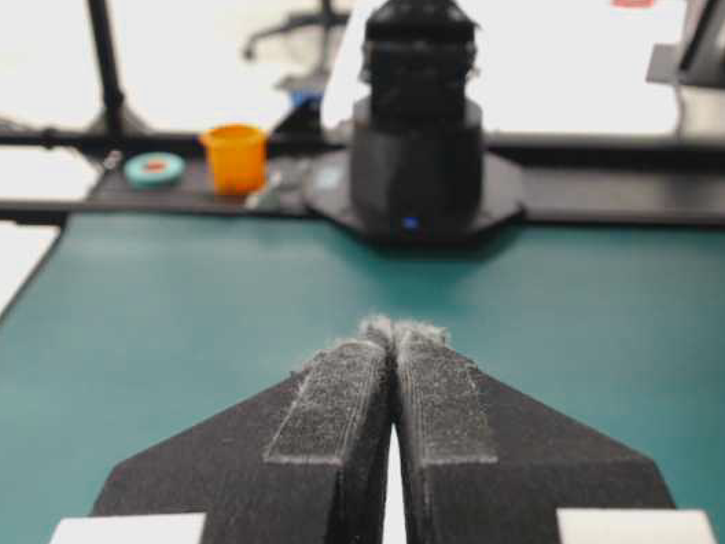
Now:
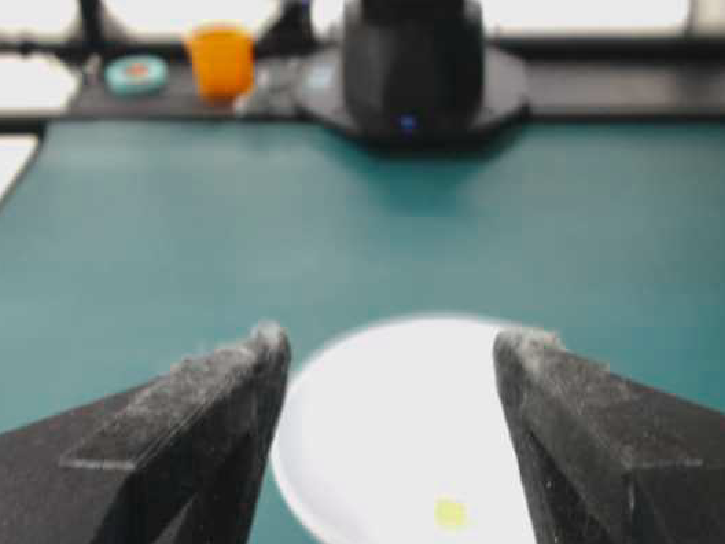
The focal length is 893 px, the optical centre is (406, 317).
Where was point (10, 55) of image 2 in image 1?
[34, 148]
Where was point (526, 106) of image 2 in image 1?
[522, 210]
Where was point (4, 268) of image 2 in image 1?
[23, 355]
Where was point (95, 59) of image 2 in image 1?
[115, 155]
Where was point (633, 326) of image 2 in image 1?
[621, 425]
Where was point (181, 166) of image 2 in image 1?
[194, 260]
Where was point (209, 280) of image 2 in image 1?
[218, 372]
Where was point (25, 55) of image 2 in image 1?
[48, 148]
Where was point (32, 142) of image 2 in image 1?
[53, 232]
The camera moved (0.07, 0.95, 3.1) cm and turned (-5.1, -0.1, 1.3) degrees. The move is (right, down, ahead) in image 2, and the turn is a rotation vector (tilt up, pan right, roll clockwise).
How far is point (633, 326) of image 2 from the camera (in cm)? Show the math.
Same point in image 1: (621, 425)
Lens distortion: small
With the camera's turn undone = (621, 425) rotated by (5.1, 0.1, -1.3) degrees = (623, 340)
Shift in y = 340 - 326 = 14 px
Pixels from centre = 340 - 317 = 23 px
Depth = (focal length * move down - pixels from centre * move ahead) / shift = (893 * 0.95 - 23 * 3.1) / 14 = (848.35 - 71.3) / 14 = 777.05 / 14 = 55.5 cm
